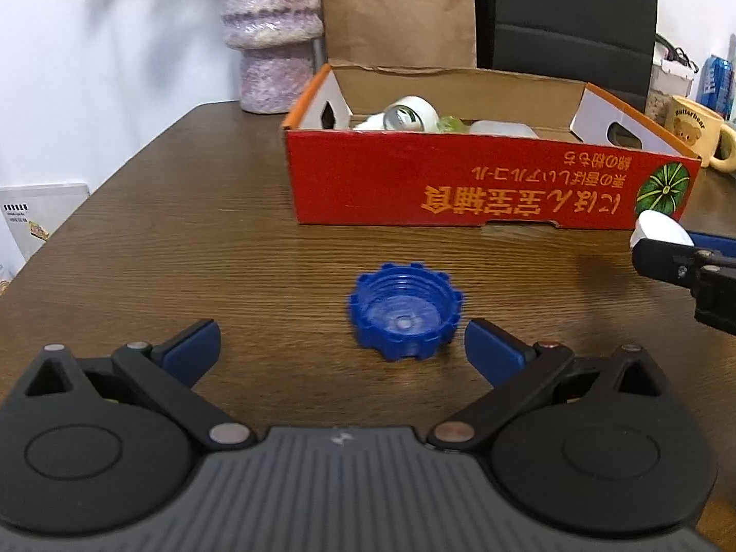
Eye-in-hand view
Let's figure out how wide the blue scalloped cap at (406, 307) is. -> 5.1 cm.
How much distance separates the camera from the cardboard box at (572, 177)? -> 22.6 cm.
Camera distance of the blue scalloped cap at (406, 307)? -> 18.1 cm.
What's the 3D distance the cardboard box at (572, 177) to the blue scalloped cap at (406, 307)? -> 15.1 cm.
